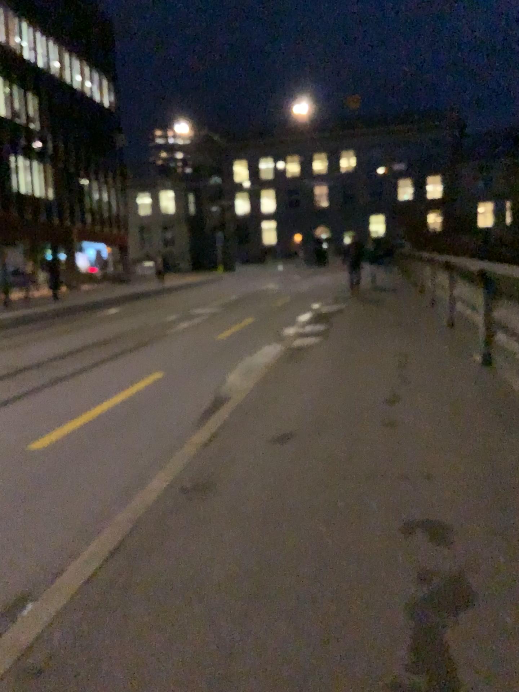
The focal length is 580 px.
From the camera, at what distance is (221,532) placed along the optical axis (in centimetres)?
304

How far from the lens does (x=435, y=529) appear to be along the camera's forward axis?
9.43 feet

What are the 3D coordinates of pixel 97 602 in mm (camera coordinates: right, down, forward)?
(-690, 1133, 2504)

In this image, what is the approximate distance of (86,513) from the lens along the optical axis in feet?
11.7

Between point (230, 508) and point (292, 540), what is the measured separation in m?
0.54

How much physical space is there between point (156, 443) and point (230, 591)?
7.86ft

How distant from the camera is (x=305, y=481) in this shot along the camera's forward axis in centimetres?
365

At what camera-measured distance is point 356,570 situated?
258 cm

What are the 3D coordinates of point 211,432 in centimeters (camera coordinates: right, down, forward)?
(-40, 79, 488)

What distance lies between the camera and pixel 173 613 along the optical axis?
2.37 metres

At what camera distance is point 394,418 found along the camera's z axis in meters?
4.76

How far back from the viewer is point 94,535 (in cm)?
329

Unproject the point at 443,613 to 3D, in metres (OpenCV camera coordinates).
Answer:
(0.70, 1.05, 2.22)

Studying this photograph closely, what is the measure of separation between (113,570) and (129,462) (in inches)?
66.3

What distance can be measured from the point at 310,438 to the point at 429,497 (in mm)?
1361

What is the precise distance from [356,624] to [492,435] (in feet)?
7.62

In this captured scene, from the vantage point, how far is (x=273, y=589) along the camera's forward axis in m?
2.49
